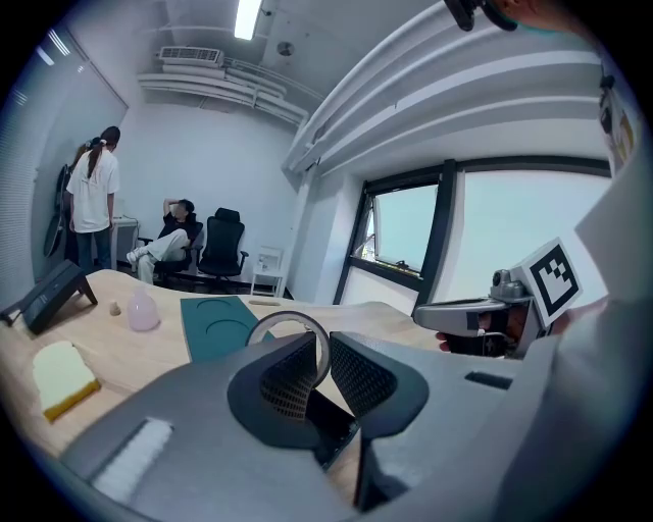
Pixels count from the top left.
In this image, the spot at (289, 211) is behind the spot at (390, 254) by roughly 3 feet.
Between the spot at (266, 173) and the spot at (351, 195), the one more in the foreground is the spot at (351, 195).
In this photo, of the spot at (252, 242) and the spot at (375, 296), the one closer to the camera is the spot at (375, 296).
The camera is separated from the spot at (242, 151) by 6 feet.
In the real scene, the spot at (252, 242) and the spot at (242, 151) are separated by 5 feet, point to point.
